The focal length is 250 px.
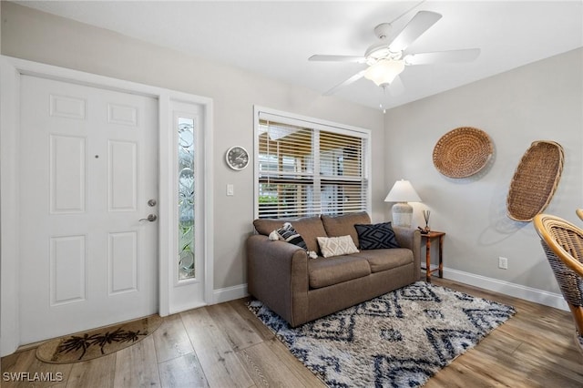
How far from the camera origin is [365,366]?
63.2 inches

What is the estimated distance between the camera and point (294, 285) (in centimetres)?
202

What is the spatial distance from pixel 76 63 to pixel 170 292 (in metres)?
2.11

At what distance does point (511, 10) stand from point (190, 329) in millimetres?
3551

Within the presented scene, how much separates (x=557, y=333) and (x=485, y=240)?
1.15 m

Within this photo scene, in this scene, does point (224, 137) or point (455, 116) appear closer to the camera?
point (224, 137)

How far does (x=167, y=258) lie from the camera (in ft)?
7.61

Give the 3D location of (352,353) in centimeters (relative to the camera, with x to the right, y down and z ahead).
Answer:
(43, 111, 173)

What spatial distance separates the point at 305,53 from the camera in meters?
2.46

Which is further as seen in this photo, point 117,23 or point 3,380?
point 117,23

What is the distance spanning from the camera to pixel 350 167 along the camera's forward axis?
3.83 metres

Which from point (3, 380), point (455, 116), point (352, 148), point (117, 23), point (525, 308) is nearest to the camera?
point (3, 380)

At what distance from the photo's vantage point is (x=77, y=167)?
203 cm

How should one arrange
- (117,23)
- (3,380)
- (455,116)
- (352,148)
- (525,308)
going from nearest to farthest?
(3,380), (117,23), (525,308), (455,116), (352,148)

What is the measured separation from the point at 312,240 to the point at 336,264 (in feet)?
1.87

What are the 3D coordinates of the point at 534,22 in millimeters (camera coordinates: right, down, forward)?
(1958, -1385, 2014)

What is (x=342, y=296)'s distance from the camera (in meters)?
2.30

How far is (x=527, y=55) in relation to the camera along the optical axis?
2.49 m

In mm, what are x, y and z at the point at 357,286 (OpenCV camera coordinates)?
(634, 888, 2398)

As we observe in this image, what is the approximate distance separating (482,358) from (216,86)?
10.5ft

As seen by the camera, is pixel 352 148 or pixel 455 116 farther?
pixel 352 148

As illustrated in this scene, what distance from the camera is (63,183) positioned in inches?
77.9

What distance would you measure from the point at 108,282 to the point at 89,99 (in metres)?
1.55
